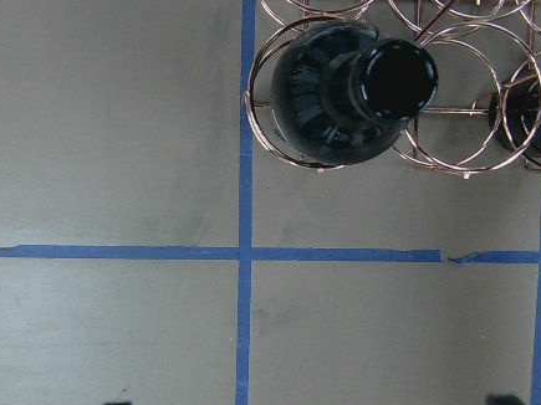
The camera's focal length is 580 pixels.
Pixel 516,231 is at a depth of 0.46 meters.
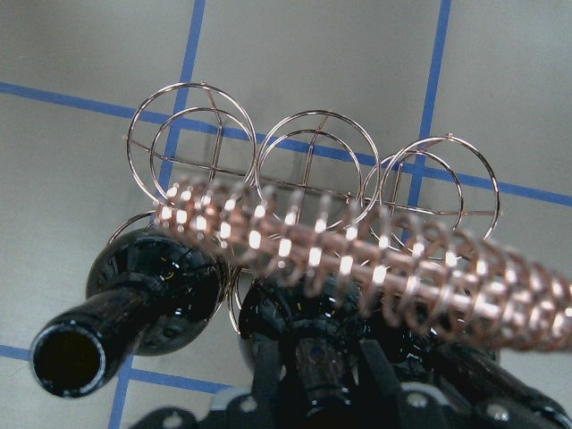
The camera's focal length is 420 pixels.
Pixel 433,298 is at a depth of 0.14 meters.
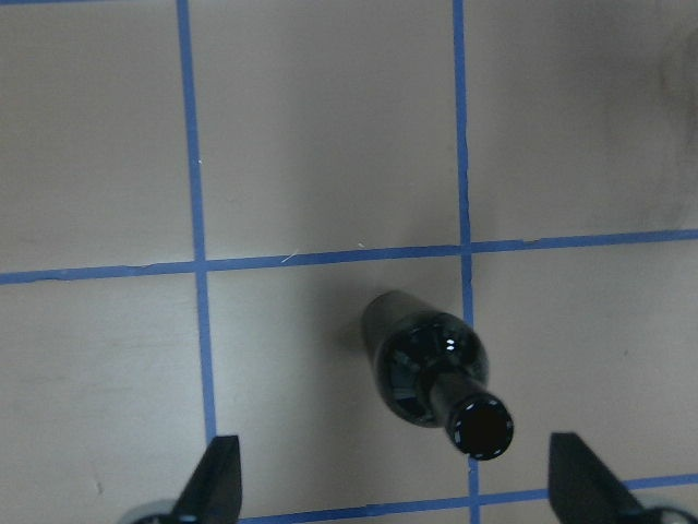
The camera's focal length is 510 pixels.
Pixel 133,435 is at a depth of 0.46 meters.
